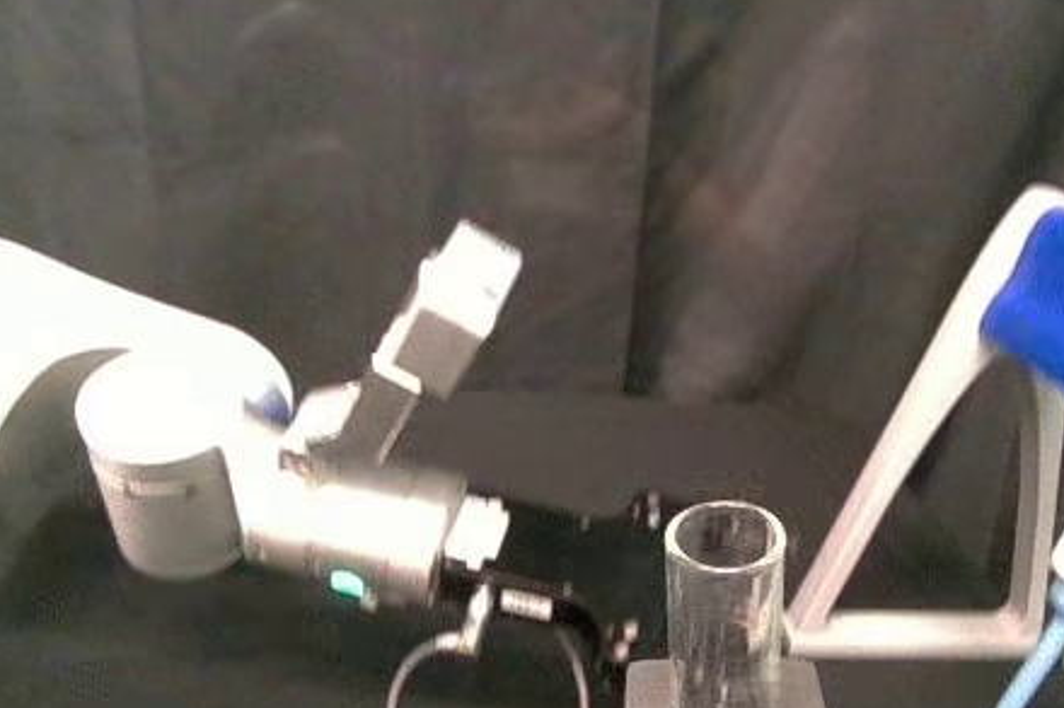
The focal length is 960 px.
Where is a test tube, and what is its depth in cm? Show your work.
Location: (724, 542)
Endpoints: (673, 692), (777, 692)
Span in the image = 777 - 673 = 104 px
Physical span ≈ 1.5 cm
Distance = focal length × physical span / span in the image = 960 × 1.5 / 104 = 13.8 cm
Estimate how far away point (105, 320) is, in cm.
40.7
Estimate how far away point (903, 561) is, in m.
0.660
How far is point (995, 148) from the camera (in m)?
0.797
